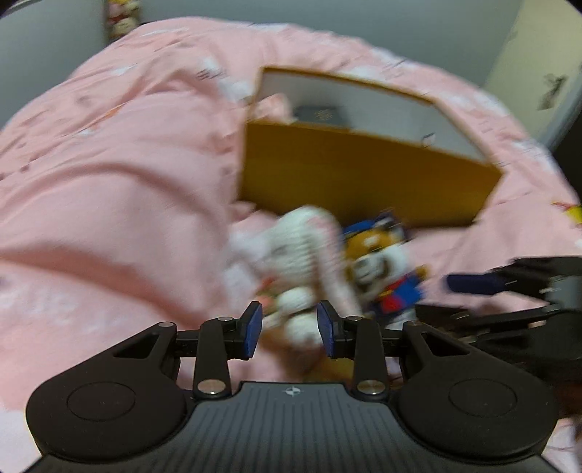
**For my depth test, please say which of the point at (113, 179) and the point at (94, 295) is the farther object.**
point at (113, 179)

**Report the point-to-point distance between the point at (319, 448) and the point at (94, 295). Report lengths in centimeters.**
14.2

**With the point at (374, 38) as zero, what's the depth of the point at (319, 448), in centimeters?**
-155.8

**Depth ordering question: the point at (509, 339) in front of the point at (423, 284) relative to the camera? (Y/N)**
Y.

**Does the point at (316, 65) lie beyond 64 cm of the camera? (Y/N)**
N.

